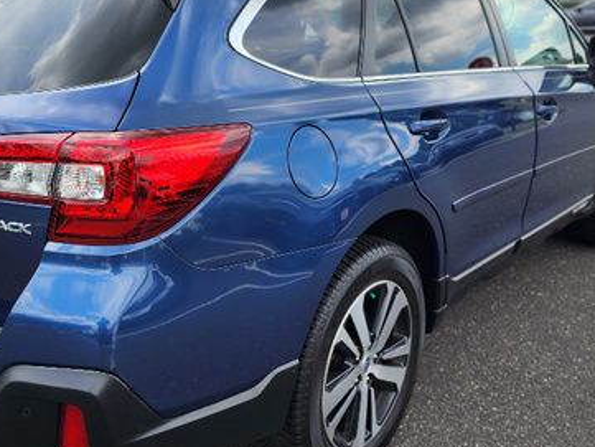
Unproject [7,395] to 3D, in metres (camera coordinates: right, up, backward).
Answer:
(-0.67, -0.39, -1.72)

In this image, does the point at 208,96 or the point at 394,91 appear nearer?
the point at 208,96

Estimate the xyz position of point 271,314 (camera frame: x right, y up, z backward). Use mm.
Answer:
(-71, -234, -2007)

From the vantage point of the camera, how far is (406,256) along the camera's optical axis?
259 cm

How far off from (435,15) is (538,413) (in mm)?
1535

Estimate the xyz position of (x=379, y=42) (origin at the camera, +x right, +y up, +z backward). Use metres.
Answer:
(0.27, 0.60, -2.56)

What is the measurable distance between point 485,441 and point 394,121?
119 centimetres

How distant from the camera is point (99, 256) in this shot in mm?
1705

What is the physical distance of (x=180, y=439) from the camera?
1.90 meters

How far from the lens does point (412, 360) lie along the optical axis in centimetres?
273

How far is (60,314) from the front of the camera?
1.68m

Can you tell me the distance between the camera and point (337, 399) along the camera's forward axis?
2384 mm

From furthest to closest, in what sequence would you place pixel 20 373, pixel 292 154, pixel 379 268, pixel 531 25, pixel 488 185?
pixel 531 25
pixel 488 185
pixel 379 268
pixel 292 154
pixel 20 373

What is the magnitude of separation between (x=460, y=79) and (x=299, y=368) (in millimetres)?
1344

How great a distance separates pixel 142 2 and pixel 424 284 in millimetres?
1519

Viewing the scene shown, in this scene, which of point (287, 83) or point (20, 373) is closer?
point (20, 373)

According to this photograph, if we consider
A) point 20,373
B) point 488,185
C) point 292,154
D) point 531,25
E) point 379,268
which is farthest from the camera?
point 531,25

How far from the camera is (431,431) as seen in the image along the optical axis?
2851 mm

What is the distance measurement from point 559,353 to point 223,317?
83.7 inches

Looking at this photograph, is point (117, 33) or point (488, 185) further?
point (488, 185)

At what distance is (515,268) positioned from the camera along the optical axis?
4.53 metres

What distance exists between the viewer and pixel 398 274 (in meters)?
2.53

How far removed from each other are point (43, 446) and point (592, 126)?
3.35 m
